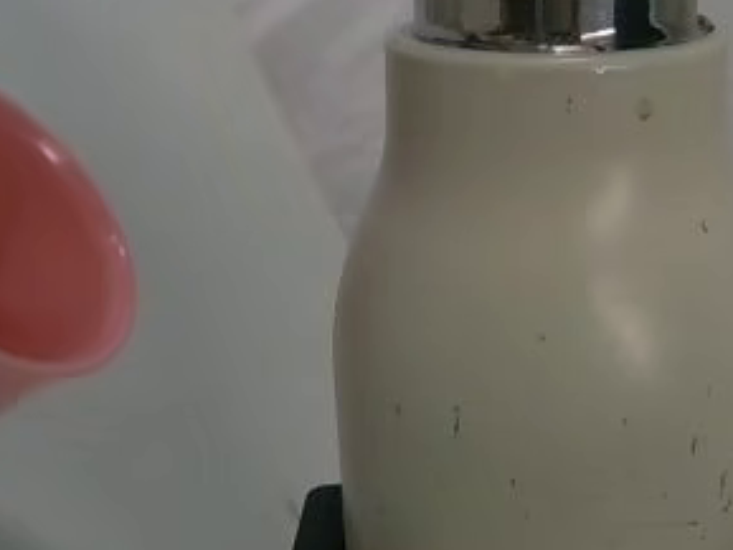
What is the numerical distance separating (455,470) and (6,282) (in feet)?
0.41

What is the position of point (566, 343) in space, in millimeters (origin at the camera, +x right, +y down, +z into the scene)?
(25, 9, 126)

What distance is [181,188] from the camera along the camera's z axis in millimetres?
444

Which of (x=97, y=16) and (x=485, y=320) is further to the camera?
(x=97, y=16)

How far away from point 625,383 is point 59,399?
223 millimetres

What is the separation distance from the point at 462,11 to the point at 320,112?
21.17 inches

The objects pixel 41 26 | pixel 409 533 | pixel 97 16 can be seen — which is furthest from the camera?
pixel 97 16

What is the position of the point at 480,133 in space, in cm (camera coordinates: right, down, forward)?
(1.4, -1.8, 12.5)

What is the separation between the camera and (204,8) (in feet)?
1.92

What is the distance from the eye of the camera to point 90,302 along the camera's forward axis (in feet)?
0.70

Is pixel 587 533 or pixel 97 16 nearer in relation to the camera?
pixel 587 533

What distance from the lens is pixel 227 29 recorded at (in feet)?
1.96

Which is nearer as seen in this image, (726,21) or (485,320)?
(485,320)

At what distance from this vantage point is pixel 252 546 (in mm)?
347

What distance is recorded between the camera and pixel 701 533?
13.8cm

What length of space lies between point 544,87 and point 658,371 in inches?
1.56

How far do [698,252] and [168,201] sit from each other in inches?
12.94

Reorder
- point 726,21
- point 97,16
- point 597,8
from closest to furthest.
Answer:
point 597,8
point 97,16
point 726,21

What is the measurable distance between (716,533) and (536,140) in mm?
63

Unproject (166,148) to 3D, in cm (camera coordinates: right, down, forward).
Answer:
(-8.7, -5.7, 45.4)

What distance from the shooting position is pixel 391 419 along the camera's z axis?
0.14 m

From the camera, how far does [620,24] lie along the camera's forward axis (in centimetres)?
11.9

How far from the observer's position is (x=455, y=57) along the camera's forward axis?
12.5cm
